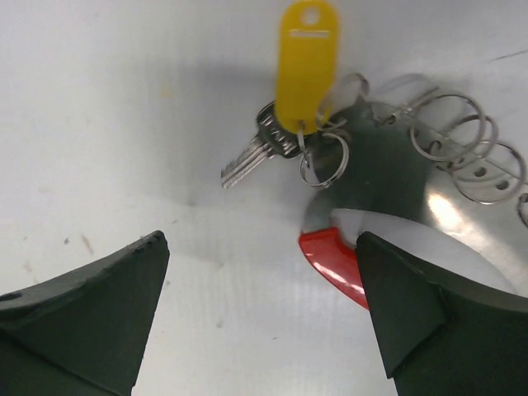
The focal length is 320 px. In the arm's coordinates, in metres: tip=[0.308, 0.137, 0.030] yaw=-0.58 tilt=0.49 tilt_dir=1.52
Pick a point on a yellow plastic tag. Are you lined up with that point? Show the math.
Yellow plastic tag: pixel (305, 62)
Going straight down, the gripper lands at: (269, 224)
Error right in the picture ~ 0.015 m
Error up in the picture ~ 0.076 m
Picture right, in the arm's axes = (cos(yaw), sin(yaw)) = (cos(-0.58), sin(-0.58)) = (0.836, -0.548)
Picture up, in the arm's axes = (-sin(yaw), cos(yaw)) = (0.548, 0.836)
Move = error right * picture right + error up * picture up = 0.015 * (0.836, -0.548) + 0.076 * (0.548, 0.836) = (0.054, 0.055) m
Target = tip + move = (0.308, 0.137) + (0.054, 0.055) = (0.362, 0.192) m
Length of the move = sqrt(0.054**2 + 0.055**2) = 0.077 m
Lined up (within 0.02 m)? 0.077 >= 0.02, so no
